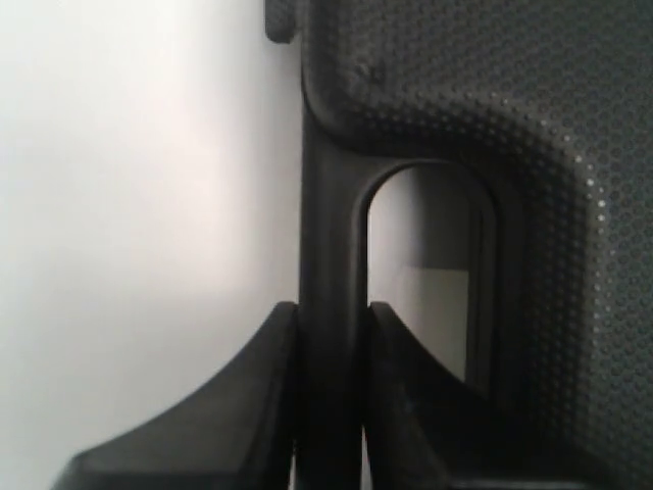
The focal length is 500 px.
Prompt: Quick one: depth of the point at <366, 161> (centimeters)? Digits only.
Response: 9.6

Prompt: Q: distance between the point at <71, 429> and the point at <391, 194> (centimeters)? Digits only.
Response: 11.7

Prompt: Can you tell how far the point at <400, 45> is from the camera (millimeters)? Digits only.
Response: 82

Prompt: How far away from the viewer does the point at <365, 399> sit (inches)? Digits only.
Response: 4.2

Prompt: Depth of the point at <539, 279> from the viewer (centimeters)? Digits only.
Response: 8.7

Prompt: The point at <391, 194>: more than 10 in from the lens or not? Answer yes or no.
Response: No.

